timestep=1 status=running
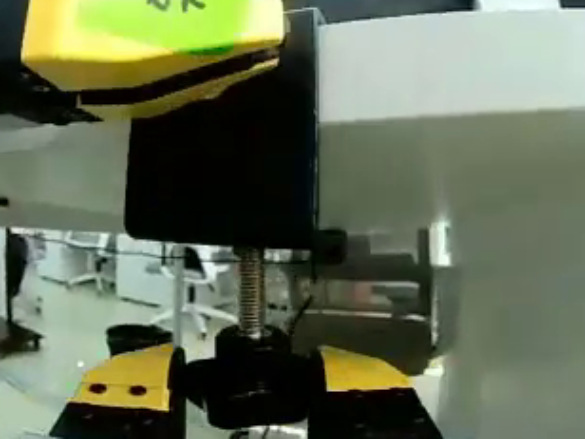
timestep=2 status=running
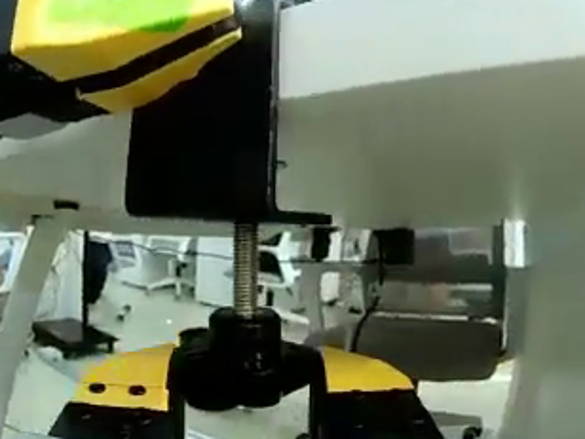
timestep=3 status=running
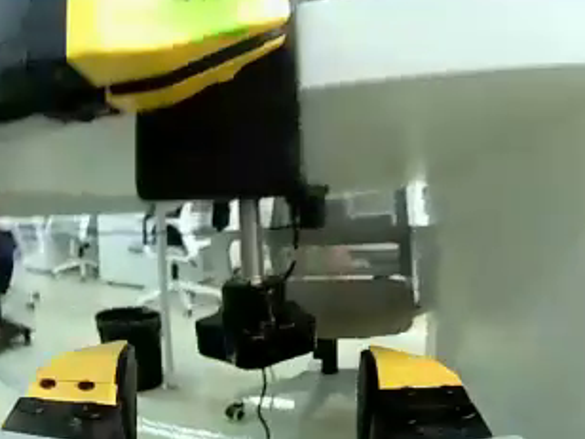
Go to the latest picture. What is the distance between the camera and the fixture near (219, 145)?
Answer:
The camera sees the fixture near (219, 145) at a depth of 10.2cm.
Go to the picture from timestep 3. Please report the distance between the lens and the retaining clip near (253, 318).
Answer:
The scene depth at the retaining clip near (253, 318) is 11.1cm.
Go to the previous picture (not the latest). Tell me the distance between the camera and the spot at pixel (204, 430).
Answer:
The spot at pixel (204, 430) sits 121.3cm from the camera.
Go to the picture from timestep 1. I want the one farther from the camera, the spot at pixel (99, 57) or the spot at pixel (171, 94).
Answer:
Of the spot at pixel (99, 57) and the spot at pixel (171, 94), the more remote from the camera is the spot at pixel (171, 94).
